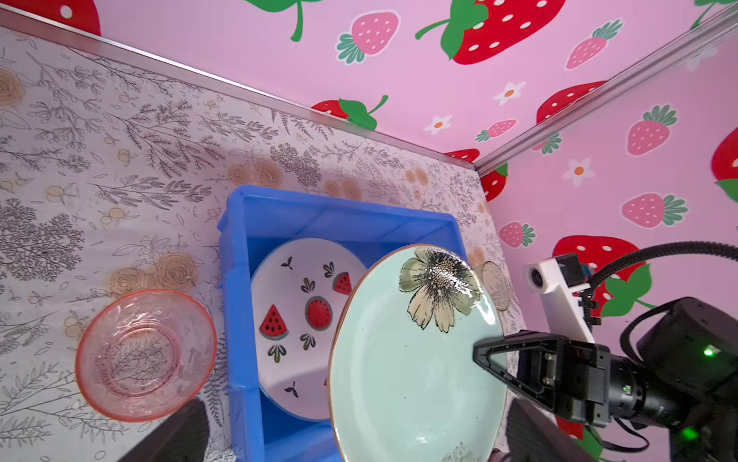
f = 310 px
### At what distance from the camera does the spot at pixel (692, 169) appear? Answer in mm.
The spot at pixel (692, 169) sits about 606 millimeters away.

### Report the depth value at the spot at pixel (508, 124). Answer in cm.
I'd estimate 76.2 centimeters.

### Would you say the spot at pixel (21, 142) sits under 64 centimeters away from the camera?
Yes.

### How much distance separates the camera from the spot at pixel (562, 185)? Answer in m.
The depth is 0.771 meters.

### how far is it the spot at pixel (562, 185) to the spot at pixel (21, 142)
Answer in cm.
Close to 93.1 centimeters.

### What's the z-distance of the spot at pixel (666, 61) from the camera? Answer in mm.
I'd estimate 628 millimeters.

